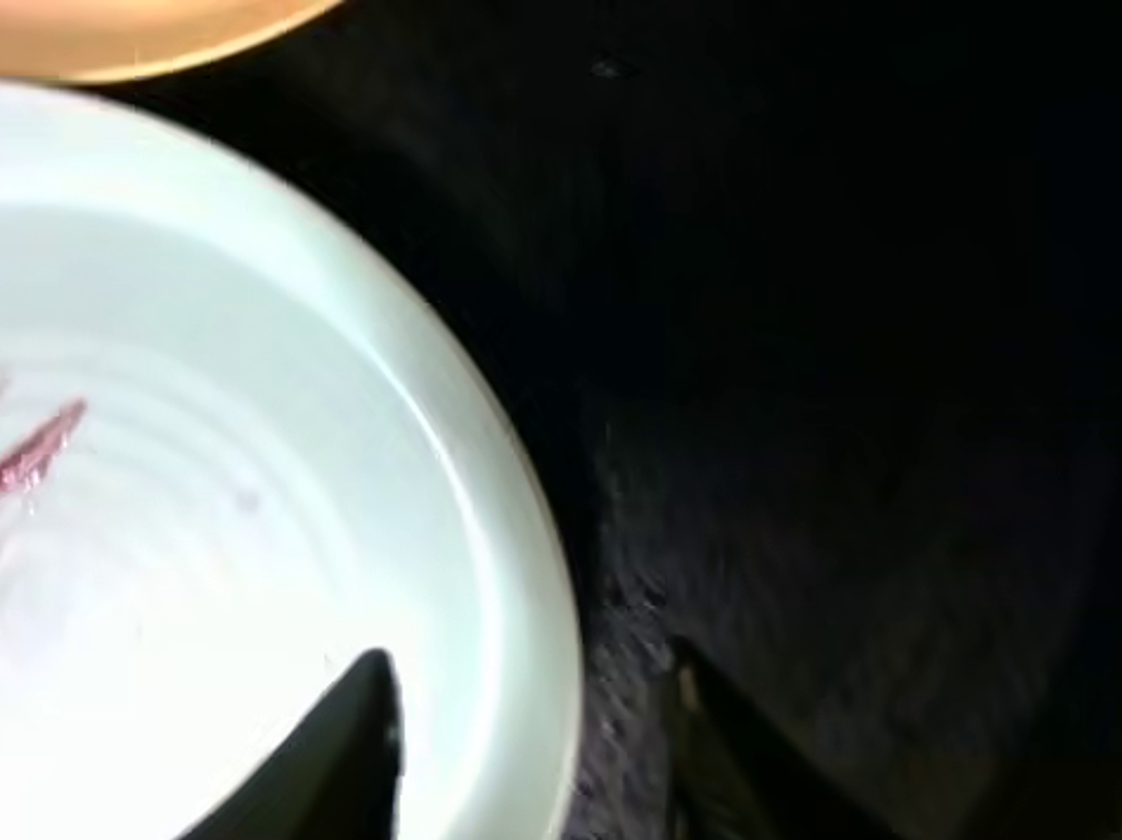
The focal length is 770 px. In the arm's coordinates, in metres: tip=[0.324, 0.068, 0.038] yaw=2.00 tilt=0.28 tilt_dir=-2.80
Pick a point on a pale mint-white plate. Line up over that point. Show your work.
Pale mint-white plate: pixel (31, 259)
Where the gripper would land: (501, 593)
Gap right in the picture ≈ -0.078 m
Gap up in the picture ≈ 0.056 m
Picture right, in the arm's axes = (cos(yaw), sin(yaw)) = (cos(2.00), sin(2.00)) = (-0.416, 0.909)
Picture up, in the arm's axes = (-sin(yaw), cos(yaw)) = (-0.909, -0.416)
Move = gap right · picture right + gap up · picture up = -0.078 · (-0.416, 0.909) + 0.056 · (-0.909, -0.416) = (-0.018, -0.094) m
Goal = tip + move = (0.324, 0.068) + (-0.018, -0.094) = (0.306, -0.026) m
Length of the move = √((-0.018)² + (-0.094)²) = 0.096 m
Lined up to begin with (within 0.02 m)? 0.096 ≥ 0.02, so no
